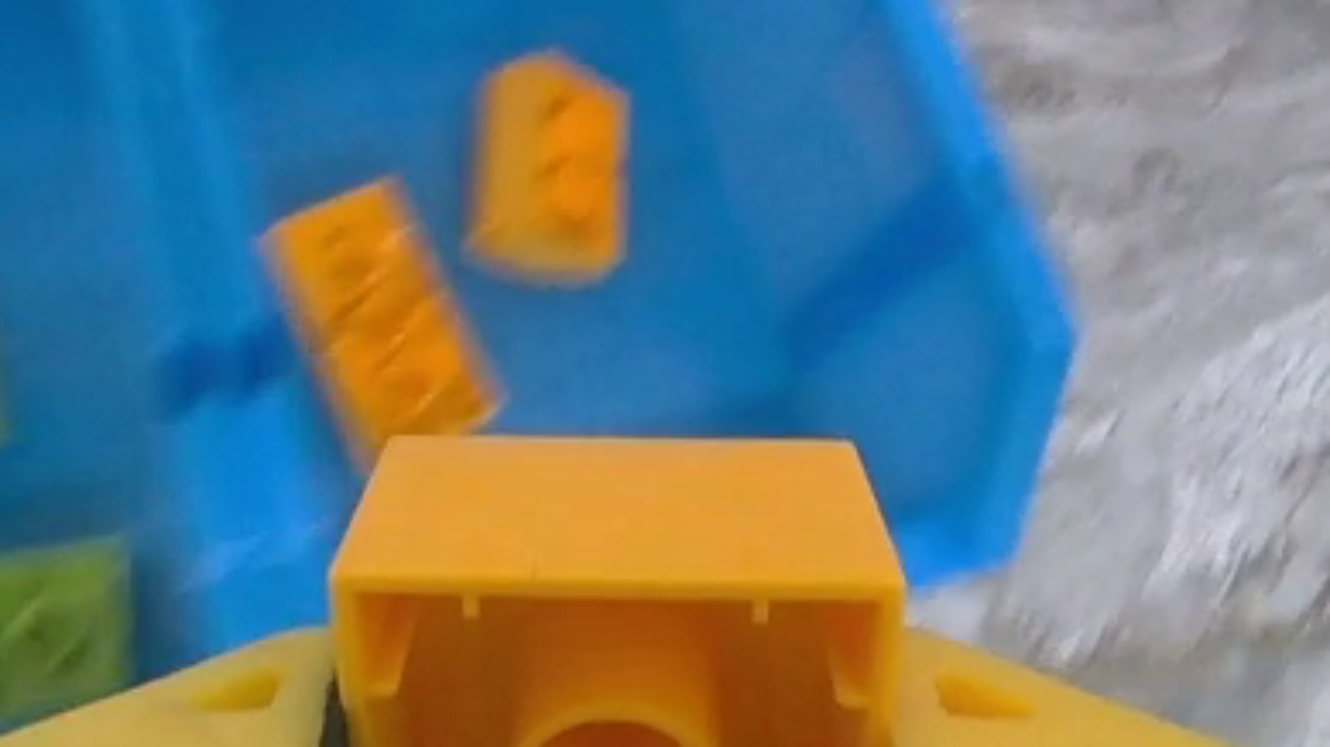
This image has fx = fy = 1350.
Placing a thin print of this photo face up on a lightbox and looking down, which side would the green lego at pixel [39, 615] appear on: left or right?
left
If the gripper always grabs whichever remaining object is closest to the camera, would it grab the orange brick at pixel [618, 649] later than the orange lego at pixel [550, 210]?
no
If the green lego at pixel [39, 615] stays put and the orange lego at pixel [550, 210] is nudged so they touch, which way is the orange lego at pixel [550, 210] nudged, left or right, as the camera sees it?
left
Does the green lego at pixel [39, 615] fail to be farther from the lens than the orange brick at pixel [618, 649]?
no
